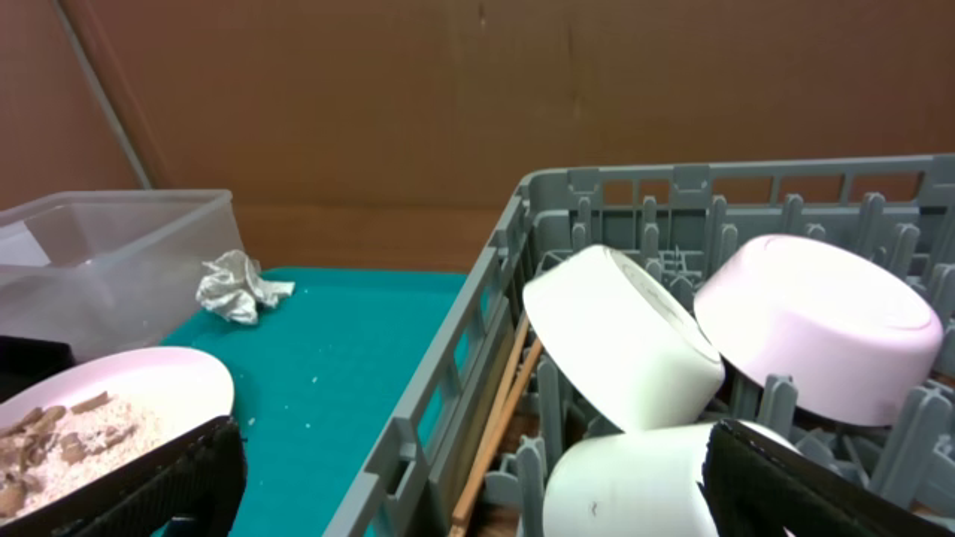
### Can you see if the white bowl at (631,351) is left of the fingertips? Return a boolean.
False

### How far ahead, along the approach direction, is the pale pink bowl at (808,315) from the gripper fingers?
13.2 cm

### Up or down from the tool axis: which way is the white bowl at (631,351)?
Down

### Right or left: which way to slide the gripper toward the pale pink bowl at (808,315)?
Right

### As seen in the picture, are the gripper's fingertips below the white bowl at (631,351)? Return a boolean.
True

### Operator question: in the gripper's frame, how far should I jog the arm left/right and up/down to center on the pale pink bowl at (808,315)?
Right by 16.2 cm and down by 4.7 cm

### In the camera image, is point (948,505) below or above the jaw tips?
Below

